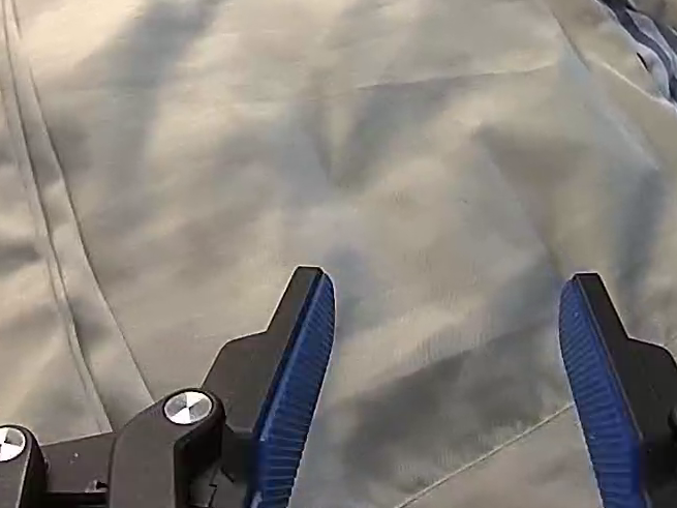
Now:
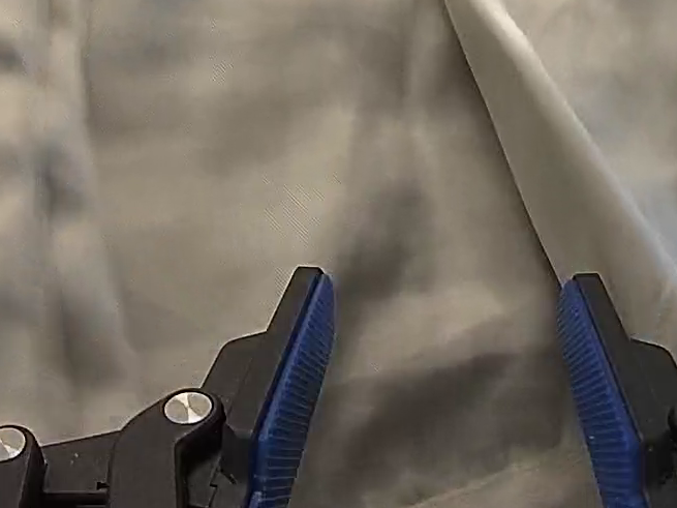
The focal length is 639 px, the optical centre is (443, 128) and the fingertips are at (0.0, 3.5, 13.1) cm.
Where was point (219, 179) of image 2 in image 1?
[196, 288]
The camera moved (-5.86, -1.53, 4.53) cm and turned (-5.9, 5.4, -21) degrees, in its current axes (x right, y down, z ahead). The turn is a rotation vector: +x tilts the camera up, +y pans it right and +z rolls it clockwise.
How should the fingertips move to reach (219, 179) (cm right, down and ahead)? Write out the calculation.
Same point in image 1: (196, 288)
Lens distortion: too large to triangulate
Depth ≈ 15.3 cm
Right of the camera ≈ -5.6 cm
Down from the camera ≈ 1.3 cm
From the fingertips = (right, down, depth) - fingertips = (-5.6, 1.3, 15.3) - (0.0, 3.5, 13.1) = (-5.6, -2.2, 2.2) cm
Would the fingertips close on that exact spot? no
